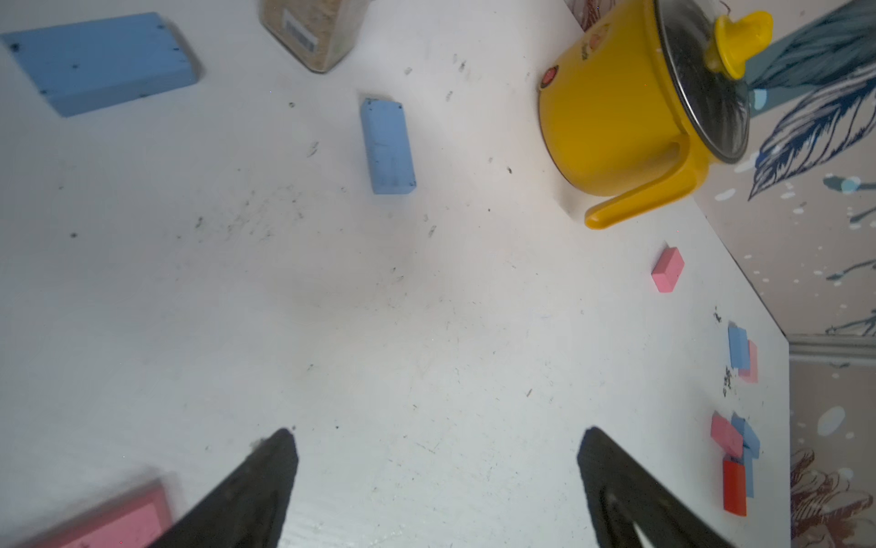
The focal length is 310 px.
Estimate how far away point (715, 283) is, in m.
0.51
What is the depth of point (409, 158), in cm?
22.3
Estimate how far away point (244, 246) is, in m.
0.17
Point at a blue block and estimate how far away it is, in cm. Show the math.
Position in the image: (389, 145)
Opposite edges: (365, 149), (409, 142)
Apparent span = sqrt((409 - 365)^2 + (149 - 142)^2) = 45 px
Real span: about 3.2 cm
Depth = focal length * real span / apparent span = 310 * 3.2 / 45 = 22.0 cm
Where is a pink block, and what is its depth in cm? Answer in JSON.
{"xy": [113, 521], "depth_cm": 12.7}
